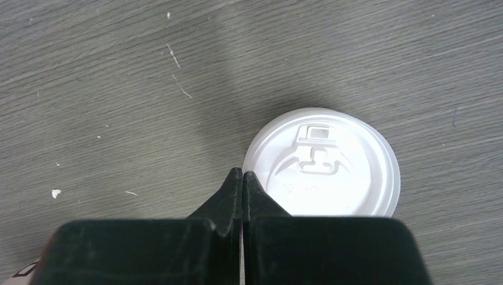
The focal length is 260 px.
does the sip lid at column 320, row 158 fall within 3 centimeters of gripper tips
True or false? false
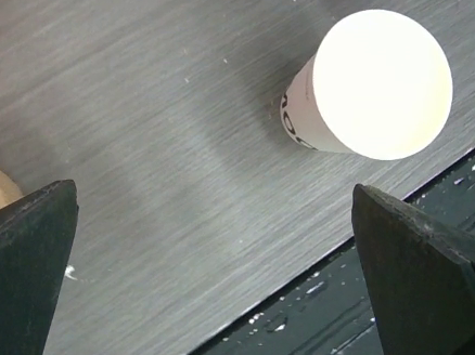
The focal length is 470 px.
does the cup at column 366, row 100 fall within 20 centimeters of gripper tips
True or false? true
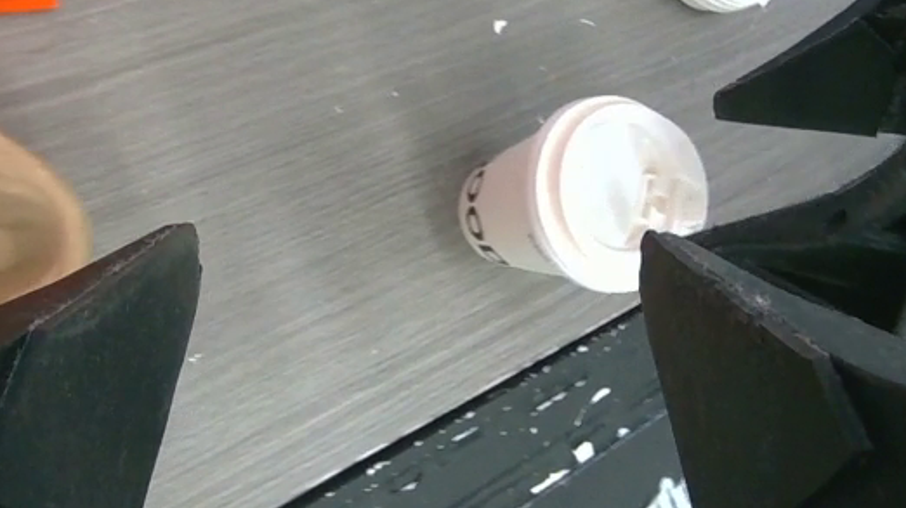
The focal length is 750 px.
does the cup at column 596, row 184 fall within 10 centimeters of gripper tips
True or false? false
